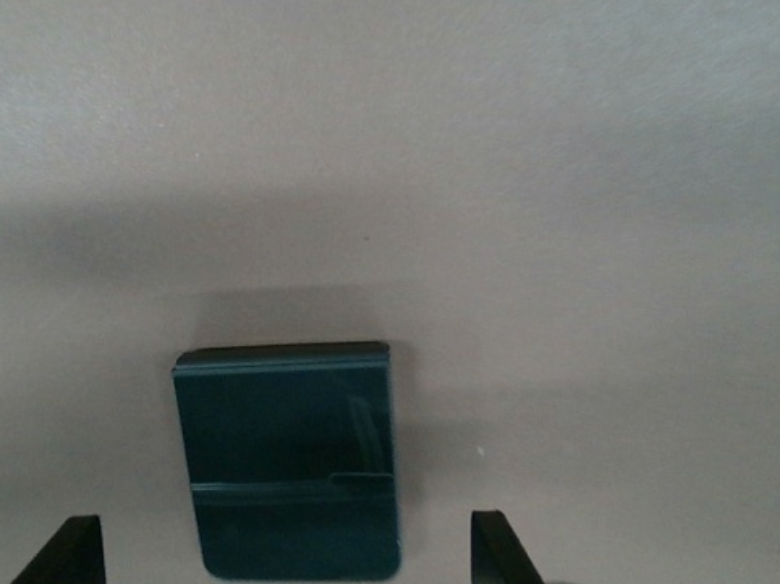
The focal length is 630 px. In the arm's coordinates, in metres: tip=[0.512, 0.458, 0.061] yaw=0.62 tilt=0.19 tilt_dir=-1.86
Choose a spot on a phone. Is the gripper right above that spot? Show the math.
Phone: pixel (288, 461)
Where the gripper would land: (313, 452)
Error right in the picture ≈ -0.008 m
Error up in the picture ≈ -0.004 m
Picture right, in the arm's axes = (cos(yaw), sin(yaw)) = (cos(0.62), sin(0.62)) = (0.814, 0.581)
Picture up, in the arm's axes = (-sin(yaw), cos(yaw)) = (-0.581, 0.814)
Move = error right × picture right + error up × picture up = -0.008 × (0.814, 0.581) + (-0.004) × (-0.581, 0.814) = (-0.004, -0.008) m
Target = tip + move = (0.512, 0.458) + (-0.004, -0.008) = (0.508, 0.450) m
Length of the move = √((-0.004)² + (-0.008)²) = 0.009 m
Lined up (within 0.02 m)? 0.009 < 0.02, so yes
